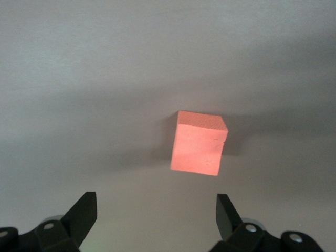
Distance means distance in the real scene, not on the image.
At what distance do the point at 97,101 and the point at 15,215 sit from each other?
0.297 meters

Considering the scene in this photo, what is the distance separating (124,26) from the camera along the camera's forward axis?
0.826ft

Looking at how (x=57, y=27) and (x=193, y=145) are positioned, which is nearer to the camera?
(x=193, y=145)

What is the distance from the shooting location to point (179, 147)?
24.1 cm

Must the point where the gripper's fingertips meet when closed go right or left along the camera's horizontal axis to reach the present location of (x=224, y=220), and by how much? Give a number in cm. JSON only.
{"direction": "right", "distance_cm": 4.5}

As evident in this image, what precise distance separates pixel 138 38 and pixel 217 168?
7.45 inches

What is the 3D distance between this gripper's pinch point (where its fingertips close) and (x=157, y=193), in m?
0.181

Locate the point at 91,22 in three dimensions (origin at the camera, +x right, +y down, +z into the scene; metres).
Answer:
(-0.098, -0.133, 0.253)

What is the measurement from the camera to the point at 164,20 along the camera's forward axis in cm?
24.6

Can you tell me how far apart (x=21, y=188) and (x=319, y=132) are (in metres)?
0.490

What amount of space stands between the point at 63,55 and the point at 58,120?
0.317 ft

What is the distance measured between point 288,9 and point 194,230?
1.167 ft

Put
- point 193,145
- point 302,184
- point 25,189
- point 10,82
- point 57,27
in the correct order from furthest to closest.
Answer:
point 25,189
point 302,184
point 10,82
point 57,27
point 193,145

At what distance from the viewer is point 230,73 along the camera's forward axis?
0.262 m

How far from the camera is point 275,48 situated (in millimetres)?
247

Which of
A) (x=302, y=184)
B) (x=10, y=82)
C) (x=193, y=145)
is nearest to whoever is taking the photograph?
(x=193, y=145)

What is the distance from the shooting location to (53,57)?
0.895ft

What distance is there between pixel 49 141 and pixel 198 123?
0.239 meters

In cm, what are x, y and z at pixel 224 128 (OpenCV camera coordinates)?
(6.3, 0.0, 23.5)

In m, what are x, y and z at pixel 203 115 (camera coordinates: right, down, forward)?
(0.045, -0.017, 0.273)

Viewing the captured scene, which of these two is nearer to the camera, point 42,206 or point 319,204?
point 319,204

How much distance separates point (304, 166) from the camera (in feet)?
0.983

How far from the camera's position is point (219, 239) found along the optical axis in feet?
1.194

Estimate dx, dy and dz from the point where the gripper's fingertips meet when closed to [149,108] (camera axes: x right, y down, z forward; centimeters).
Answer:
(-1.8, -9.0, 12.3)

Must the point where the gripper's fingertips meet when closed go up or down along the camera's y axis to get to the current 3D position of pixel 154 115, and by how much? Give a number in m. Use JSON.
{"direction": "up", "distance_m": 0.080}

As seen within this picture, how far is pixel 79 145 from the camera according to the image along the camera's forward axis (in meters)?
0.319

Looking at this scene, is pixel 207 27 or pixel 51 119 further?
pixel 51 119
